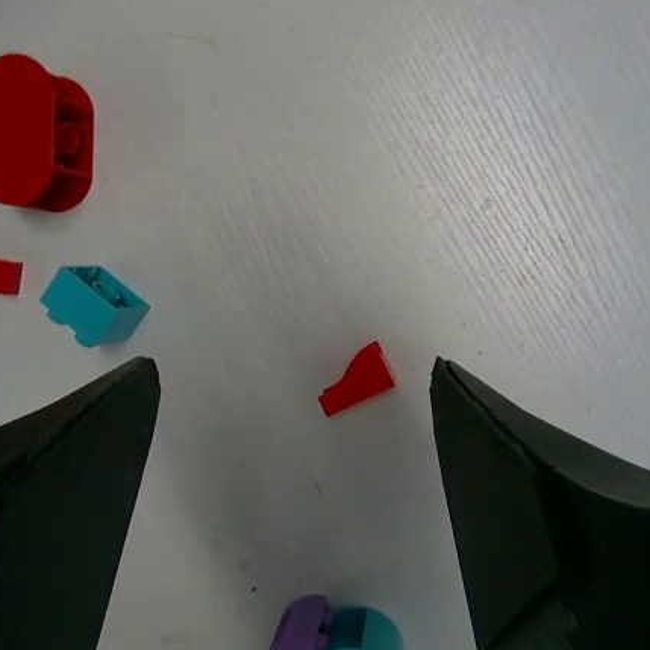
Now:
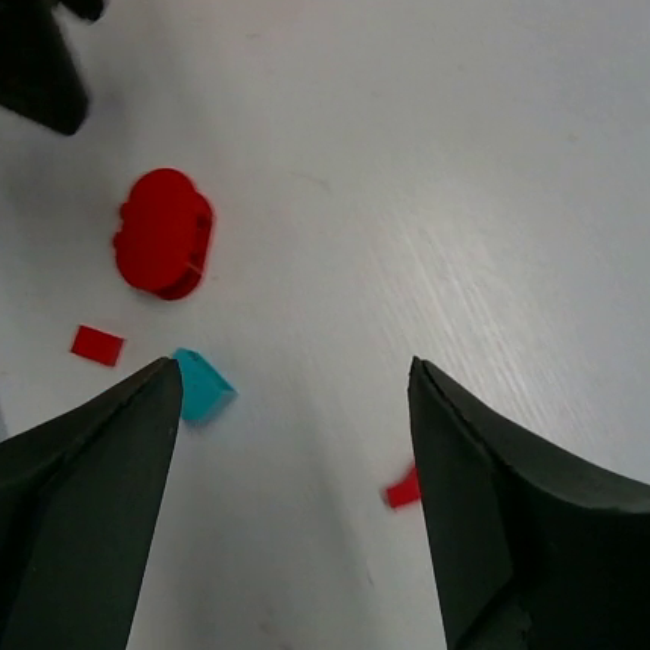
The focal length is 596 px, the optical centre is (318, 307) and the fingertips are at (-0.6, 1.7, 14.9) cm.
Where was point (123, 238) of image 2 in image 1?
out of view
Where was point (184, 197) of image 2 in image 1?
[39, 88]
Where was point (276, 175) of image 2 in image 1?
[150, 40]
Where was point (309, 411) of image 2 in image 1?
[232, 316]
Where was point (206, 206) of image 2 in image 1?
[75, 94]
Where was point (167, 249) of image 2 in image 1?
[27, 155]
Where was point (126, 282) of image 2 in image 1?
out of view
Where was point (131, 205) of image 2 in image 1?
out of view
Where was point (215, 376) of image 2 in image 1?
[125, 291]
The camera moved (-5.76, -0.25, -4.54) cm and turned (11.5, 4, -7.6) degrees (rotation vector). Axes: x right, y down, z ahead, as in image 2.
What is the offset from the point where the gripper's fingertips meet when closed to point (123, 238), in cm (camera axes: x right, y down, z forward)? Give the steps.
Same point in image 1: out of view, so can't triangulate
Depth ≈ 29.7 cm
Right of the camera = (x - centre x) × depth / focal length = (123 - 318) × 29.7 / 596 = -9.7 cm
Down from the camera = (y - centre y) × depth / focal length = (238 - 307) × 29.7 / 596 = -3.4 cm
Offset = (right, down, depth) - fingertips = (-9.7, -3.4, 29.7) - (-0.6, 1.7, 14.9) = (-9.1, -5.1, 14.8) cm
If I closed now, would that point be between the fingertips? no
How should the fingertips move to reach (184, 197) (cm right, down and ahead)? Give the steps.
Same point in image 1: (39, 88)
Lens distortion: small
Corrected for the turn = (39, 88) rotated by (-11.5, -4, 7.6) degrees = (28, 175)
Parallax in x = 28 - 184 = -156 px
Pixels from centre = 28 - 318 = -290 px
Depth = (focal length × move right - pixels from centre × move ahead) / parallax = (596 × (-5.76) - (-290) × (-4.54)) / (-156) = (-3432.96 - 1316.6) / (-156) = -4749.56 / (-156) = 30.4 cm
Right of the camera = (x - centre x) × depth / focal length = (184 - 318) × 30.4 / 596 = -6.8 cm
Down from the camera = (y - centre y) × depth / focal length = (197 - 307) × 30.4 / 596 = -5.6 cm
Offset = (right, down, depth) - fingertips = (-6.8, -5.6, 30.4) - (-0.6, 1.7, 14.9) = (-6.2, -7.3, 15.5) cm
If I closed now, would that point be between the fingertips? no
